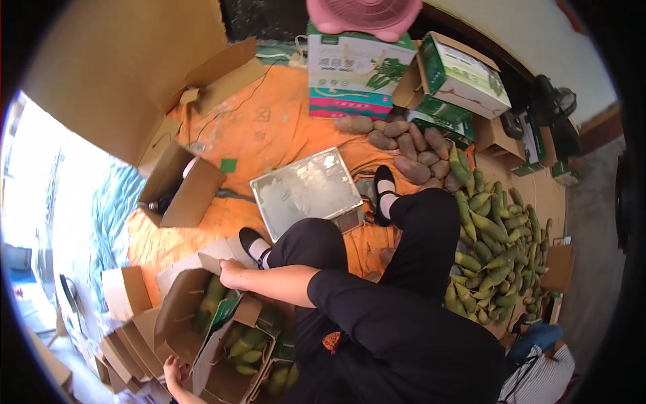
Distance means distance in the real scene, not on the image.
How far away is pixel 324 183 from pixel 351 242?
256 millimetres

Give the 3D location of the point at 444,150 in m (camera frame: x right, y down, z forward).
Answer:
(0.569, -0.224, 0.777)

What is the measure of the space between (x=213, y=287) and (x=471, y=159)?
1.276 meters

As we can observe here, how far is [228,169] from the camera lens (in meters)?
0.794

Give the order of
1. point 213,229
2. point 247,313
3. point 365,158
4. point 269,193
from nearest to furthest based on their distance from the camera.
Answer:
point 247,313 < point 269,193 < point 213,229 < point 365,158

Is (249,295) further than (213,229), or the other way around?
(213,229)

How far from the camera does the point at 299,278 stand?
300 mm

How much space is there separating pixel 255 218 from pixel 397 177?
0.605 m

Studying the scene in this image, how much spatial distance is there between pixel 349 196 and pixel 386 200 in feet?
0.465

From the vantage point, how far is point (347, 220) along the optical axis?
746 millimetres

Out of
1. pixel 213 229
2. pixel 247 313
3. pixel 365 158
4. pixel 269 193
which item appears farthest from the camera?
pixel 365 158

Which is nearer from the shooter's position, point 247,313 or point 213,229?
point 247,313

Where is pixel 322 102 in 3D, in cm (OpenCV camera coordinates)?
(2.2, -39.3, 75.8)

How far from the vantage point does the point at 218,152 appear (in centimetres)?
81.9

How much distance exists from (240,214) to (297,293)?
542 millimetres

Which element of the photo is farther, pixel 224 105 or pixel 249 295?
pixel 224 105

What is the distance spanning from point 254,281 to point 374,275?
0.553 meters

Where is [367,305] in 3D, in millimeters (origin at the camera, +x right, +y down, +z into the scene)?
(59, 123, 216)

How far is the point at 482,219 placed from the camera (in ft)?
2.276

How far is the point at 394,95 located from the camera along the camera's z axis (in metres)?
0.744

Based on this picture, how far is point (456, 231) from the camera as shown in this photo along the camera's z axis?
363 millimetres

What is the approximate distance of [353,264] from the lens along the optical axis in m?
0.764

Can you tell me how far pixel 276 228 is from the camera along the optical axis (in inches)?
26.19
